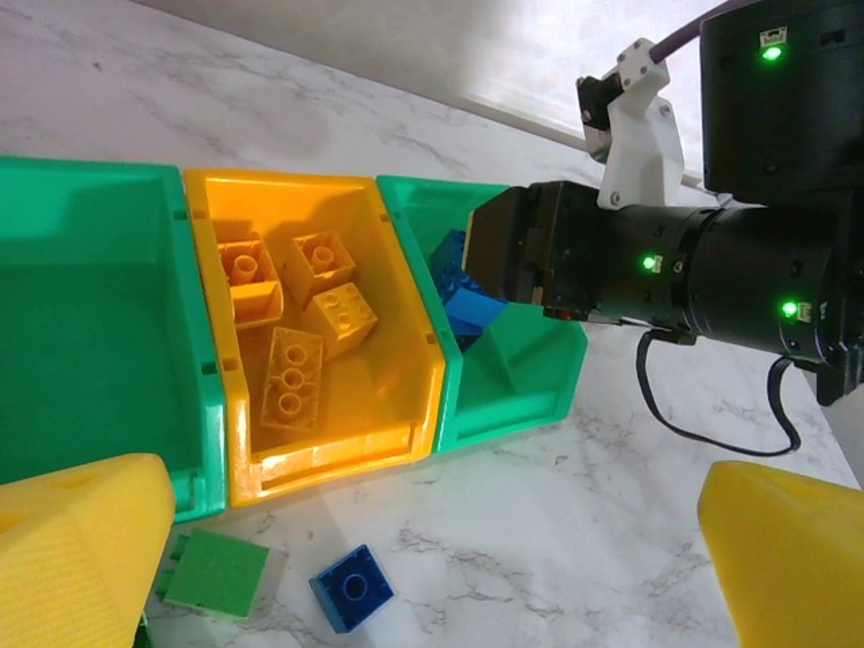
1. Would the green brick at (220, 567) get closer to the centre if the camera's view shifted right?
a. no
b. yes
a.
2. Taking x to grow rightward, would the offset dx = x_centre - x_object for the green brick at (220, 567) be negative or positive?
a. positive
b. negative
a.
